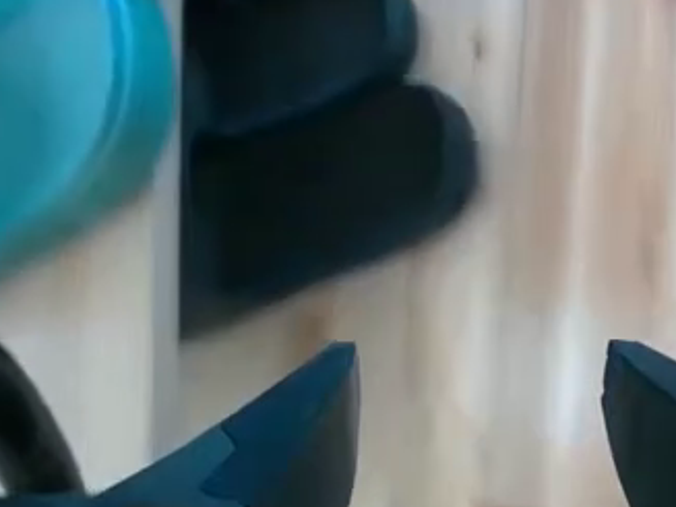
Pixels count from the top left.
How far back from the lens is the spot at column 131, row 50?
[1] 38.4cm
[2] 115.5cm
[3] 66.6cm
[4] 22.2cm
4
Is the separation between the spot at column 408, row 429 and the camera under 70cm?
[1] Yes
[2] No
1
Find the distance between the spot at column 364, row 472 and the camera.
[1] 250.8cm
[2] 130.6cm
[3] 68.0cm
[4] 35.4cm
4
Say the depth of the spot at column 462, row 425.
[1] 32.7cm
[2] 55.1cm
1
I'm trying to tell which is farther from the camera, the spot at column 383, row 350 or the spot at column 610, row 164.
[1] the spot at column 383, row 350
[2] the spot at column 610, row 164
1
